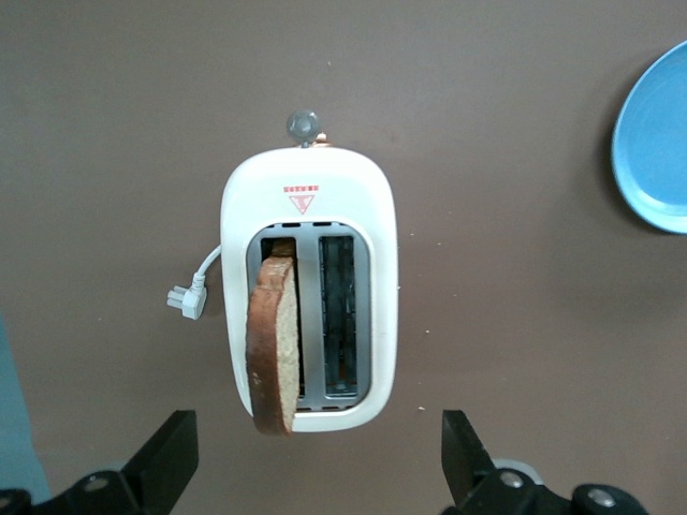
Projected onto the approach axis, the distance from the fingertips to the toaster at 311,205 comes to 13.4 centimetres.
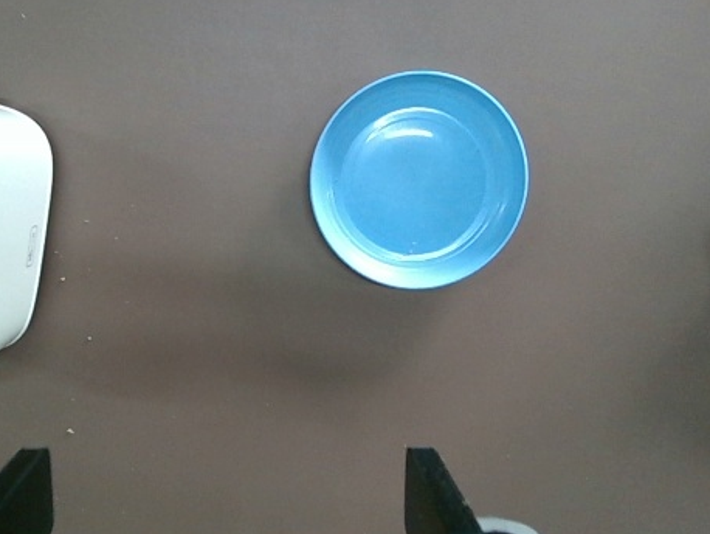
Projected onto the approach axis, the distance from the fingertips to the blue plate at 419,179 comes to 40.6 centimetres.
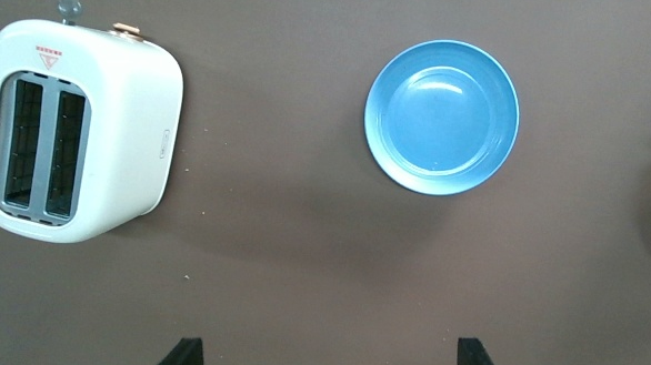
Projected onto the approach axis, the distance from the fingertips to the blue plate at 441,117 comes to 41.7 centimetres.
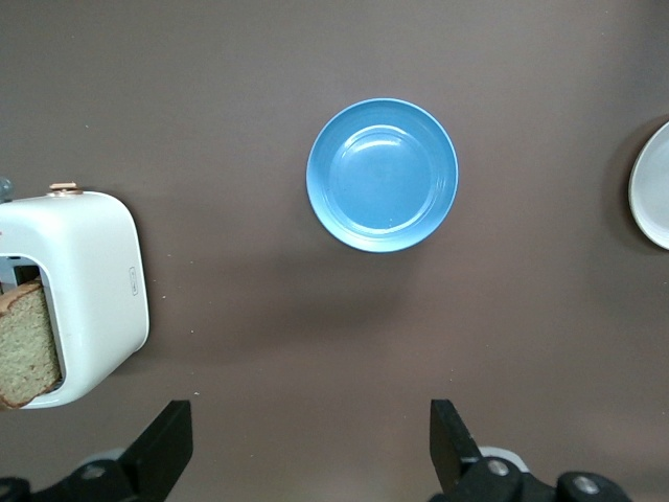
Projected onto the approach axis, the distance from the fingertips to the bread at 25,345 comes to 22.7 centimetres.
